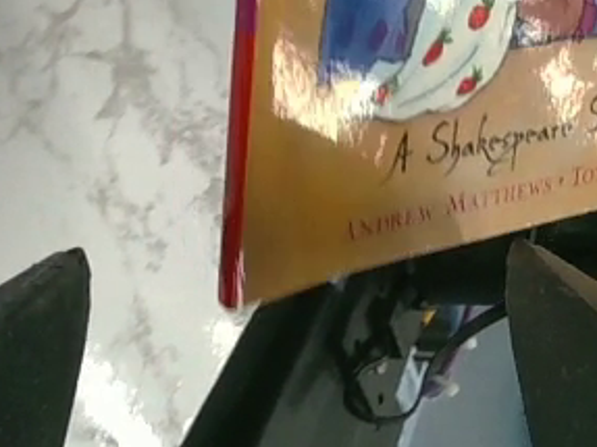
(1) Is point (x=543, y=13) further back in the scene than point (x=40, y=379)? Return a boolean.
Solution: True
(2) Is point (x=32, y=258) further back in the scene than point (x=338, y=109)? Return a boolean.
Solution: True
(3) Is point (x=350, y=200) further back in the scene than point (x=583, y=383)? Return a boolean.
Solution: True
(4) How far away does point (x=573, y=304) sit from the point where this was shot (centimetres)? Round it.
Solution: 11 cm
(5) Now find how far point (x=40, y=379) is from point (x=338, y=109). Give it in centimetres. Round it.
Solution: 6 cm
